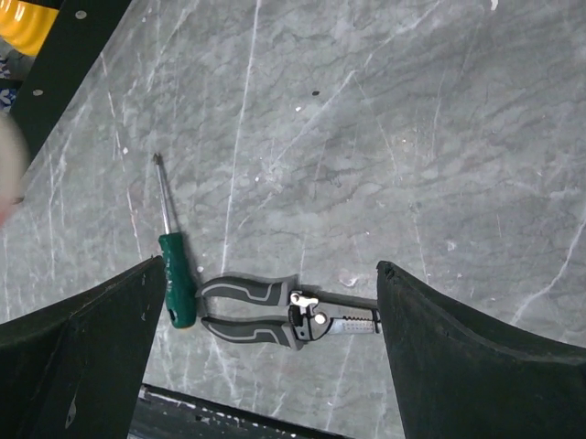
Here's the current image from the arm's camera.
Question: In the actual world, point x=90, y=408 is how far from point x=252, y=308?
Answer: 244 mm.

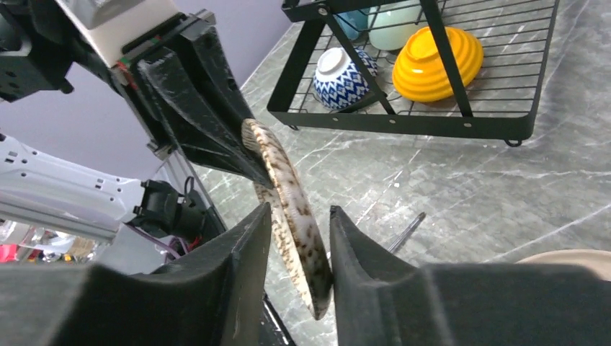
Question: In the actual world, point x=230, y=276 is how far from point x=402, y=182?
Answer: 389 mm.

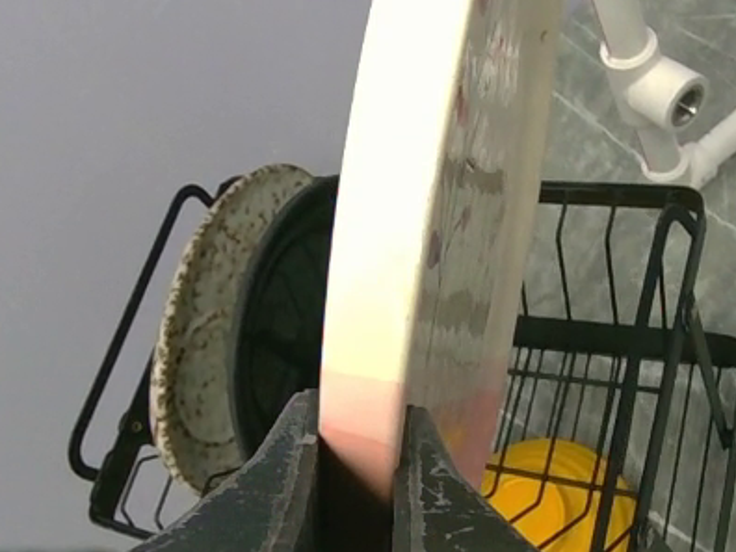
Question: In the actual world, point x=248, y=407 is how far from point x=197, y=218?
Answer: 197 mm.

